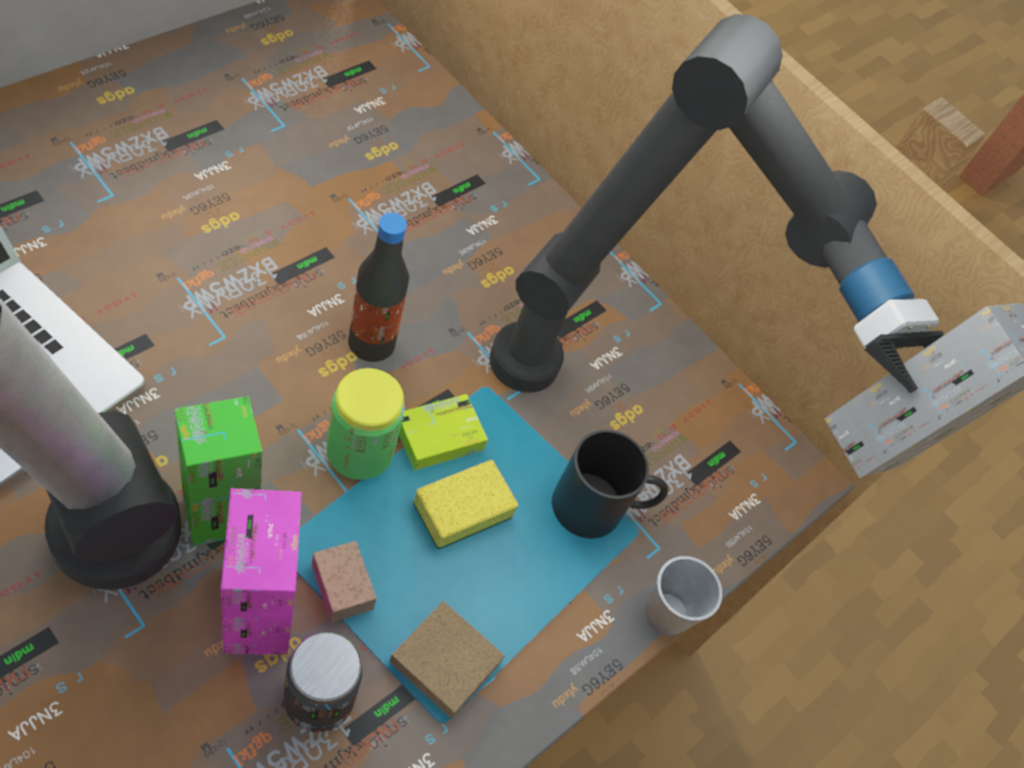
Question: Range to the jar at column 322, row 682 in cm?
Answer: 103

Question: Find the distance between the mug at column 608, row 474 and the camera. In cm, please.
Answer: 131

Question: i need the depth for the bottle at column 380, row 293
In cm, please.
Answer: 124

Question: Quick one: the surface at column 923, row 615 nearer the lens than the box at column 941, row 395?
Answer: no

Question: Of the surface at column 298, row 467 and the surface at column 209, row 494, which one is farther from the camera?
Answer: surface at column 298, row 467

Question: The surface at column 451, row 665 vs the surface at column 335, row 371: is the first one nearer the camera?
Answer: yes

